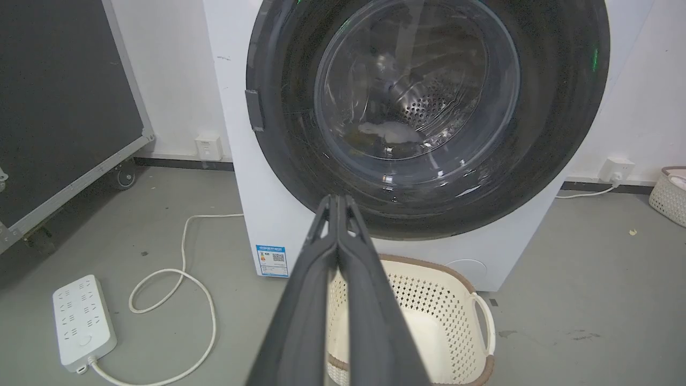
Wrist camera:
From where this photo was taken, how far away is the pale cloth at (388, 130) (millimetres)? ~469 mm
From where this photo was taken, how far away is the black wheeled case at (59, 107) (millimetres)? ~700 mm
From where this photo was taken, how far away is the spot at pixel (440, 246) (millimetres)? ~573 mm
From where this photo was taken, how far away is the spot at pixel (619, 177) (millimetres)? ~1007 mm
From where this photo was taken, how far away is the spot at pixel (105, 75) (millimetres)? ~849 mm
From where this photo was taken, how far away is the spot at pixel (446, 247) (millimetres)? ~576 mm
